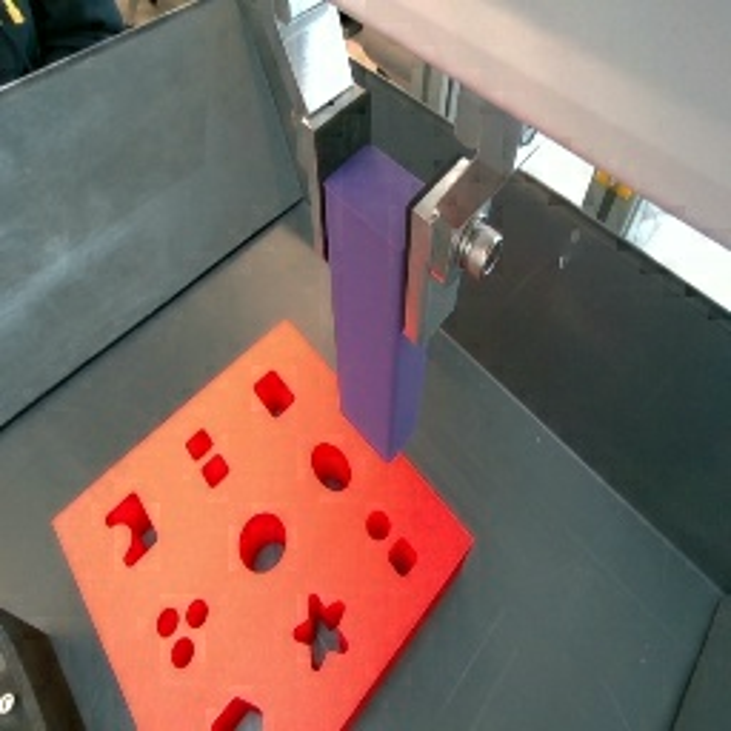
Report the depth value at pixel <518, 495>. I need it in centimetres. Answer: 40.1 cm.
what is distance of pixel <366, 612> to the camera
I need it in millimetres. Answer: 308 mm.
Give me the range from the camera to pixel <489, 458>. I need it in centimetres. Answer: 41.8 cm.
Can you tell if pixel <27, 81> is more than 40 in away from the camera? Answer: No.
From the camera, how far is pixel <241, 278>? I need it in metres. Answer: 0.522 m.
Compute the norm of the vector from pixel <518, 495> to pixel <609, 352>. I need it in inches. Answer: 4.7 in.
